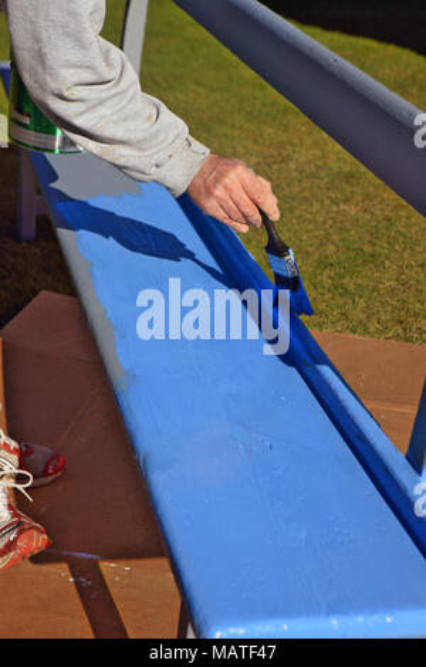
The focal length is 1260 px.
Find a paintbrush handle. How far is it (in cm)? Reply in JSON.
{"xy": [274, 237], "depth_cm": 187.9}
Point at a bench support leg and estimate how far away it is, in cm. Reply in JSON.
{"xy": [26, 199], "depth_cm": 296.1}
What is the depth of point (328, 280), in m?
3.08
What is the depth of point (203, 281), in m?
2.04
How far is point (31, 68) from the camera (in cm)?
166.0
